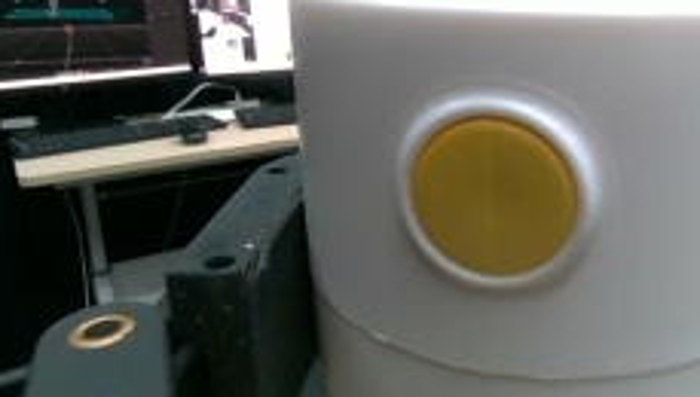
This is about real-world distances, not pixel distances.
From the spot at <246, 65> to the spot at <478, 96> it is 7.0 feet.
From the spot at <276, 7> to the spot at <41, 151> it is 2.7 feet.
From the spot at <215, 4> to the spot at <93, 132> it is 1.8 feet.
Seen from the camera, the spot at <276, 7> lies at a depth of 6.9 feet.
Looking at the spot at <215, 4> and the spot at <93, 132>, the one further back is the spot at <215, 4>.
